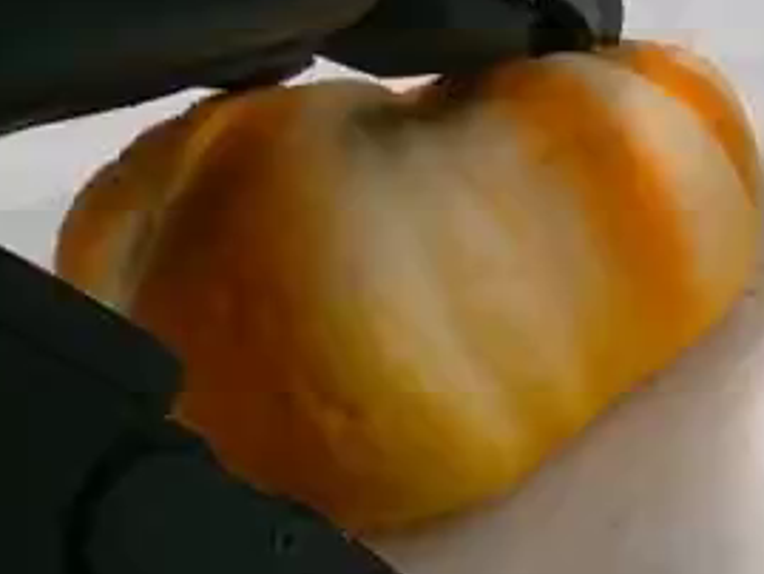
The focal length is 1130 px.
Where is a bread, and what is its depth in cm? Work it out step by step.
Location: (401, 288)
Endpoints: (394, 92), (444, 513)
Size in the image = √((444 - 394)² + (513 - 92)²) = 424 px
Actual size ≈ 5.3 cm
Distance from the camera = focal length × actual size / size in the image = 1130 × 5.3 / 424 = 14.1 cm
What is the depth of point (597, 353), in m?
0.143
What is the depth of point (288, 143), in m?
0.132
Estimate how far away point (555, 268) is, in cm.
13.9
